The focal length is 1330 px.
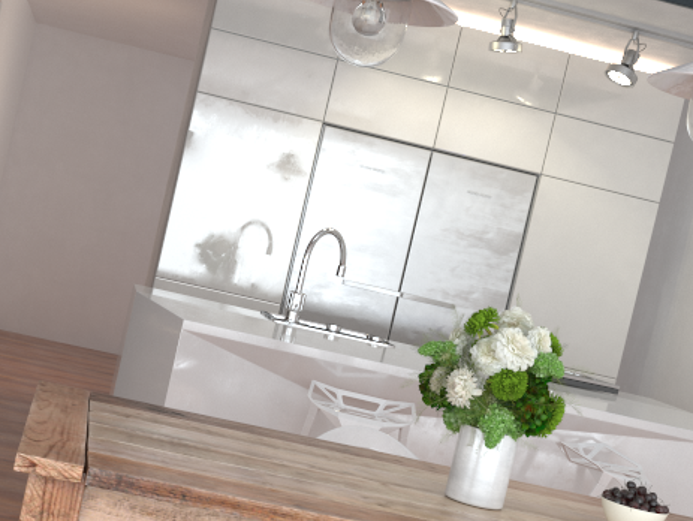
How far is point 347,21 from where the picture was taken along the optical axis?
2.81 m

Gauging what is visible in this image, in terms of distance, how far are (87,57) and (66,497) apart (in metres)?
8.83

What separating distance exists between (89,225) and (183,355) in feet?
21.5

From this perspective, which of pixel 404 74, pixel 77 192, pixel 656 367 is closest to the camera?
pixel 404 74

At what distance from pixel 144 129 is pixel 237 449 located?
825cm

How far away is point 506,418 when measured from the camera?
2.85m

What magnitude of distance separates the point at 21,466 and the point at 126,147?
28.7 feet

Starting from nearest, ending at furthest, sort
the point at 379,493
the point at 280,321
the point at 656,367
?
the point at 379,493
the point at 280,321
the point at 656,367

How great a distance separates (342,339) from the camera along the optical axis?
16.5ft

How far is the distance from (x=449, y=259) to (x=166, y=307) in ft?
7.47

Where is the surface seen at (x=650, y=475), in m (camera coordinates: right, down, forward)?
(1.09, 0.78, 4.86)

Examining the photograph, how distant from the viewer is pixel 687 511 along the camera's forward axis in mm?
4878

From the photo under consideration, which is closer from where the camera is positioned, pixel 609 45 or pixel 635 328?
pixel 609 45

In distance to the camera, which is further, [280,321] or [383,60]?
[280,321]

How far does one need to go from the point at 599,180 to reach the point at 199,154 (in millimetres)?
2010

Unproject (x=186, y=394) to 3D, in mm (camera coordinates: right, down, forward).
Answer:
(-553, 462, 4541)

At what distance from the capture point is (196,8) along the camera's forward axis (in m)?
8.25

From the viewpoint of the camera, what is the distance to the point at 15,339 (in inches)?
407

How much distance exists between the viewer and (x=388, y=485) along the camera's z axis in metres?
2.90

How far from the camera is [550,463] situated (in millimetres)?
4824

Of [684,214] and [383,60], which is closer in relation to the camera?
[383,60]

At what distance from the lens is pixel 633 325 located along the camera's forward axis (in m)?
7.43

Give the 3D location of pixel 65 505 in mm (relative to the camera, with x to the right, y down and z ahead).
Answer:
(-508, 442, 2355)
